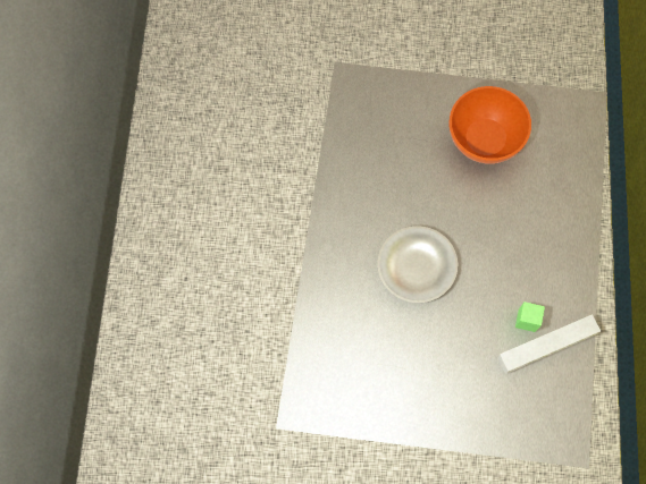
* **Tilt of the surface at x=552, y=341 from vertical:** 90 deg
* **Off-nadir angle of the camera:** 19 deg
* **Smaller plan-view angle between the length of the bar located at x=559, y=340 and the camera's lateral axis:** 22 deg
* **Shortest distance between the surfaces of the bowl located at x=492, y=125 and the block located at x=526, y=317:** 20.1 cm
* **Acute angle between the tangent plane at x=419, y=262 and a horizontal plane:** 0 deg
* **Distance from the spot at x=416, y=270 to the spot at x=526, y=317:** 16.3 cm
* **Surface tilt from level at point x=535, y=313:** 0 deg
